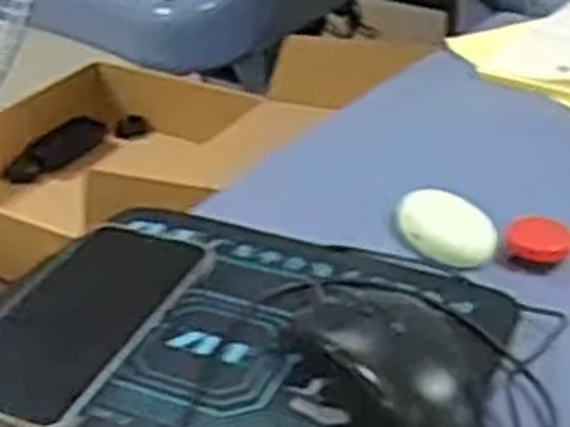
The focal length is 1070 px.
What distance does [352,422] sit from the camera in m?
0.474

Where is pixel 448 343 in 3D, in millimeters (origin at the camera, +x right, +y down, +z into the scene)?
(72, 57, 479)

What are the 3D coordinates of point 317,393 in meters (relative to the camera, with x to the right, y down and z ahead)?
(0.015, 0.082, 0.492)

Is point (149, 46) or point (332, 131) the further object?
point (149, 46)

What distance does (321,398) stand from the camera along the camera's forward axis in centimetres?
48.9

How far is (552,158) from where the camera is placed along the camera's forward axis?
0.704 meters

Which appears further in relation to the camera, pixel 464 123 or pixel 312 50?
pixel 312 50

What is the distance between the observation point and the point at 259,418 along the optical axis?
0.478 metres

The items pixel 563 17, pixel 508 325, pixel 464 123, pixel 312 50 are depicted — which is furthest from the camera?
pixel 312 50

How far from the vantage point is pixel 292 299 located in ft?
1.814

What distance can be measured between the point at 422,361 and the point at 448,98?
13.29 inches

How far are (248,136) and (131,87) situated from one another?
0.244 meters

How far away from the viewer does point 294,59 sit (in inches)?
48.54

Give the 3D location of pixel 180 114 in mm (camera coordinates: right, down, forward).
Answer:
(-137, -129, 1387)

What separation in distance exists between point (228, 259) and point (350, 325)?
0.374 ft

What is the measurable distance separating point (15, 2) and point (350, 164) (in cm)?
35.0

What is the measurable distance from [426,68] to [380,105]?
0.074 metres

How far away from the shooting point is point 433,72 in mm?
808

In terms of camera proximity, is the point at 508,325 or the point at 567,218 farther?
the point at 567,218

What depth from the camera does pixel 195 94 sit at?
138.1cm

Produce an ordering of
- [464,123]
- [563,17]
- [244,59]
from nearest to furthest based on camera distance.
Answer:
[464,123], [563,17], [244,59]

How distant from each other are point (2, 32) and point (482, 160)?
0.426 metres

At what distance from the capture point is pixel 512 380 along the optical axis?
0.493 m
